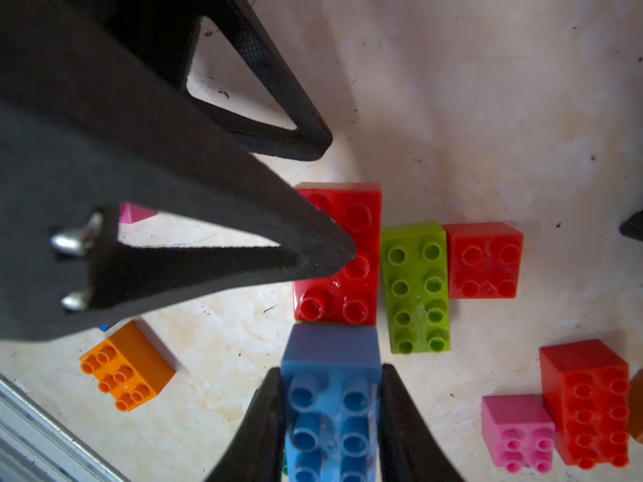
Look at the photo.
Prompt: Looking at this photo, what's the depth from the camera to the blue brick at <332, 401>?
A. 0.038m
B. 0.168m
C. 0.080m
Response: C. 0.080m

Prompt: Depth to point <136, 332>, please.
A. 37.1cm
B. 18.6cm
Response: B. 18.6cm

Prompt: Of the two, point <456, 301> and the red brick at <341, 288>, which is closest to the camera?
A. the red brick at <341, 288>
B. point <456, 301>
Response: A. the red brick at <341, 288>

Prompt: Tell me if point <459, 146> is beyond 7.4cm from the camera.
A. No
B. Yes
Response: B. Yes

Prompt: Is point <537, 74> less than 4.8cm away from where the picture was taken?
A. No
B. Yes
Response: A. No

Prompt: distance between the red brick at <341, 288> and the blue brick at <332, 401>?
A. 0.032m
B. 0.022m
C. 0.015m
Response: A. 0.032m

